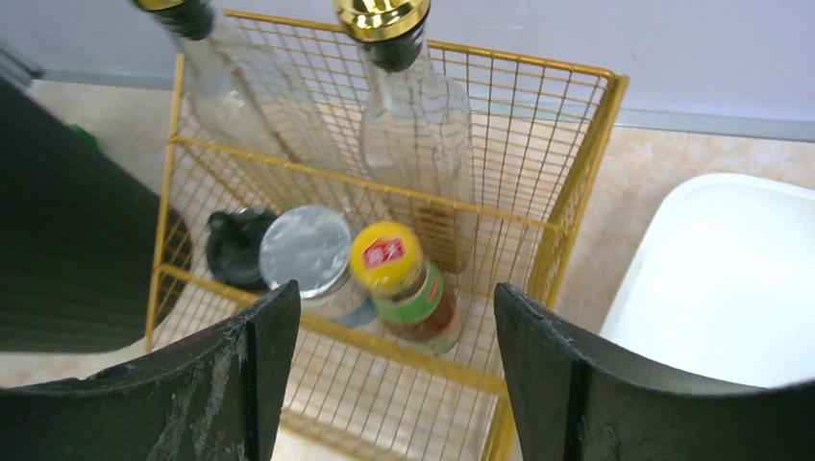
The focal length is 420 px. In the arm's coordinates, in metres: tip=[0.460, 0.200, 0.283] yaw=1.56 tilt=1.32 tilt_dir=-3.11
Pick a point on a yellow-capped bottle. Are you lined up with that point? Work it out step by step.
Yellow-capped bottle: pixel (403, 279)
Going straight down, the gripper lands at: (445, 375)
Gap right in the image: about -0.003 m
Gap up in the image: about 0.016 m
Image right, in the arm's axes = (cos(yaw), sin(yaw)) = (cos(1.56), sin(1.56)) = (0.011, 1.000)
Image up, in the arm's axes = (-sin(yaw), cos(yaw)) = (-1.000, 0.011)
Move = gap right * image right + gap up * image up = -0.003 * (0.011, 1.000) + 0.016 * (-1.000, 0.011) = (-0.016, -0.003) m
Goal = tip + move = (0.460, 0.200) + (-0.016, -0.003) = (0.444, 0.197) m
Distance to move = sqrt((-0.016)^2 + (-0.003)^2) = 0.016 m
Lined up (within 0.02 m)? 0.016 < 0.02, so yes
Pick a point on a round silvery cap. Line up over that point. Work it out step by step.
Round silvery cap: pixel (307, 239)
Going straight down, the gripper lands at: (445, 375)
Gap right in the image: about -0.066 m
Gap up in the image: about 0.054 m
Image right, in the arm's axes = (cos(yaw), sin(yaw)) = (cos(1.56), sin(1.56)) = (0.011, 1.000)
Image up, in the arm's axes = (-sin(yaw), cos(yaw)) = (-1.000, 0.011)
Move = gap right * image right + gap up * image up = -0.066 * (0.011, 1.000) + 0.054 * (-1.000, 0.011) = (-0.055, -0.065) m
Goal = tip + move = (0.460, 0.200) + (-0.055, -0.065) = (0.405, 0.135) m
Distance to move = sqrt((-0.055)^2 + (-0.065)^2) = 0.085 m
Lined up before moving (within 0.02 m)? 0.085 >= 0.02, so no
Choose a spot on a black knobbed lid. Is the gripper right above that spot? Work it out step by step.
Black knobbed lid: pixel (238, 228)
Going straight down, the gripper lands at: (445, 375)
Gap right in the image: about -0.118 m
Gap up in the image: about 0.072 m
Image right, in the arm's axes = (cos(yaw), sin(yaw)) = (cos(1.56), sin(1.56)) = (0.011, 1.000)
Image up, in the arm's axes = (-sin(yaw), cos(yaw)) = (-1.000, 0.011)
Move = gap right * image right + gap up * image up = -0.118 * (0.011, 1.000) + 0.072 * (-1.000, 0.011) = (-0.073, -0.117) m
Goal = tip + move = (0.460, 0.200) + (-0.073, -0.117) = (0.387, 0.083) m
Distance to move = sqrt((-0.073)^2 + (-0.117)^2) = 0.138 m
Lined up (within 0.02 m)? 0.138 >= 0.02, so no
